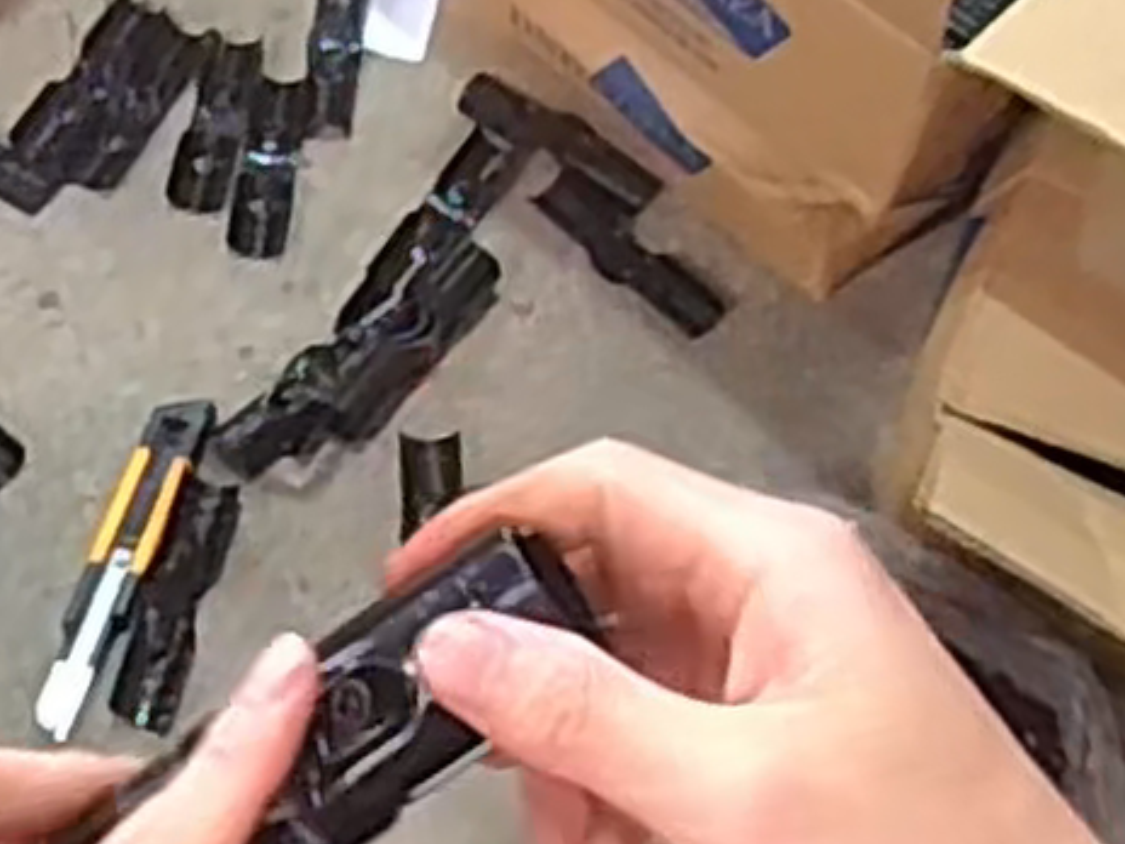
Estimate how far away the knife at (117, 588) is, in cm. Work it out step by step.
Edges: (184, 402), (45, 744)
Real span across the view ≈ 18.5 cm
Span in the image = √((184 - 45)² + (744 - 402)²) = 369 px
Focal length ≈ 1860 px
Distance from the camera = focal length · real span / span in the image = 1860 · 18.5 / 369 = 93.3 cm
